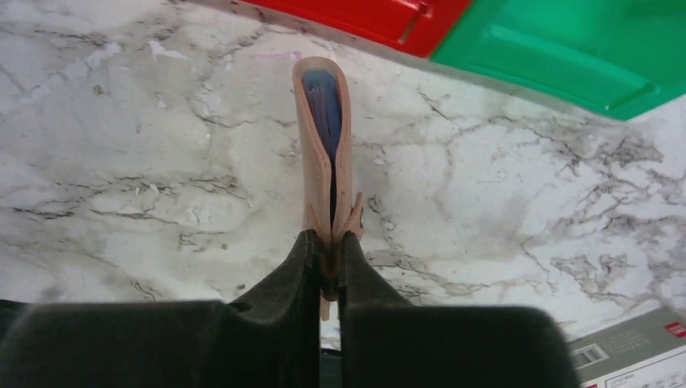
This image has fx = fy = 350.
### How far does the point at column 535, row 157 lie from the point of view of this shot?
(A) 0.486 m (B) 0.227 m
B

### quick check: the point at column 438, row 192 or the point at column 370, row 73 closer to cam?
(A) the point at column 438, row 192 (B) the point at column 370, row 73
B

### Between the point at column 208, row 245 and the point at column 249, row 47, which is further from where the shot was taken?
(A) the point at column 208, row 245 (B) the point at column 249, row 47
A

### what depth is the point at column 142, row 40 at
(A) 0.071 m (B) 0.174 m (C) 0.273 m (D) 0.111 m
B

